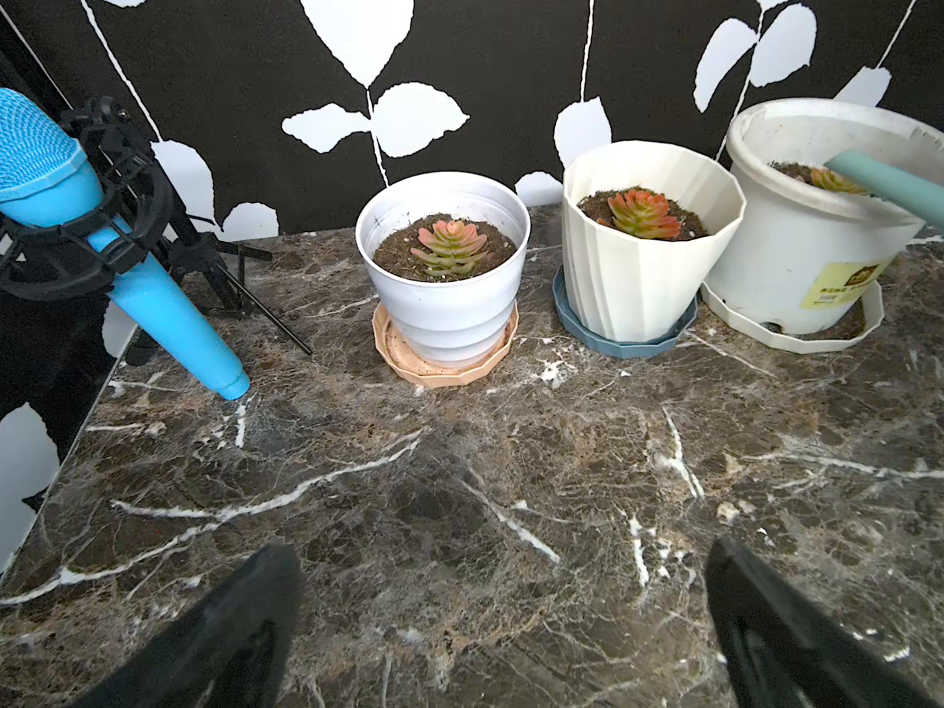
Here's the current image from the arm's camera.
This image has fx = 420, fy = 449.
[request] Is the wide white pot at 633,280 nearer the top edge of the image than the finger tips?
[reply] yes
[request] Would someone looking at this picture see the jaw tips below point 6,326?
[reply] yes
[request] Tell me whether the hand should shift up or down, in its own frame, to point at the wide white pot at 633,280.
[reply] down
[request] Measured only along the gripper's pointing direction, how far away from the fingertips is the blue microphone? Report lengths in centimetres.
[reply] 15.0 centimetres
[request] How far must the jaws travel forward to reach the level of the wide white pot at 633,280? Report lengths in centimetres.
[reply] 22.9 centimetres
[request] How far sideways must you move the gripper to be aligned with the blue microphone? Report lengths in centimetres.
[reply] left: 23.1 centimetres
